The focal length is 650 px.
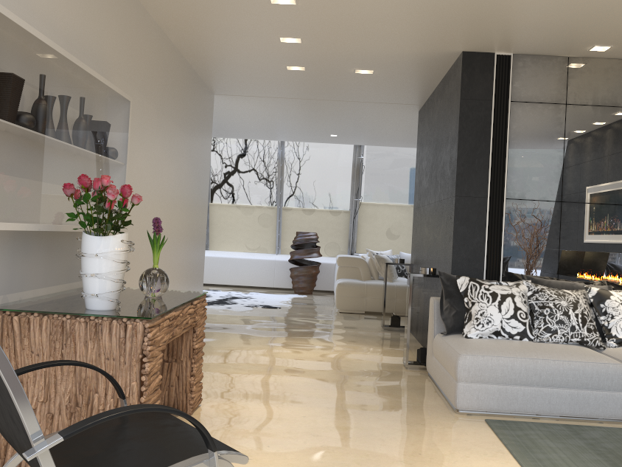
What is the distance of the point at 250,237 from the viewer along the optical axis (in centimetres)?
1393

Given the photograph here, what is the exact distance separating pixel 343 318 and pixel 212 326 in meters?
2.23

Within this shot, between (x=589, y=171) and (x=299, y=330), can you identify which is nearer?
(x=589, y=171)

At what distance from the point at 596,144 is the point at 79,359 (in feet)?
15.7

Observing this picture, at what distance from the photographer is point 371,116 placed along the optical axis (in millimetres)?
9234

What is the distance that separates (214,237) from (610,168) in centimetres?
945

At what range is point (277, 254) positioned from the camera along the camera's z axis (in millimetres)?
13764

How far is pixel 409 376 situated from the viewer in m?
5.65

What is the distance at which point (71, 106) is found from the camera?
3443mm

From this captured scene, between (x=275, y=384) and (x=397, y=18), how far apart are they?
9.86 feet

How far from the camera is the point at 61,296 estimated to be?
11.8 ft

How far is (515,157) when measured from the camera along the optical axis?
5.85m

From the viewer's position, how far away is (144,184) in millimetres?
5475

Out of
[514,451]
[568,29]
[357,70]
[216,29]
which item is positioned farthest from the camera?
[357,70]

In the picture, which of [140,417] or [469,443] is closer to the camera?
[140,417]

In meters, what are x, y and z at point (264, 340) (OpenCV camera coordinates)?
(-0.51, 1.16, 7.12)

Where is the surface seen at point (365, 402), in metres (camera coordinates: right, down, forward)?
(0.39, 1.20, 4.68)

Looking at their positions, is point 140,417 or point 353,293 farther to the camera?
point 353,293

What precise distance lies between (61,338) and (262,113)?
22.6ft

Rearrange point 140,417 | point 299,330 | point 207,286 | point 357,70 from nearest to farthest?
point 140,417, point 357,70, point 299,330, point 207,286

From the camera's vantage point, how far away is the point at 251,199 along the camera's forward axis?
13.8 m

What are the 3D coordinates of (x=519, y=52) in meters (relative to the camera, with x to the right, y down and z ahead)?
(1.87, -1.62, 5.82)

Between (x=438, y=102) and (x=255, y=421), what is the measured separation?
14.3ft
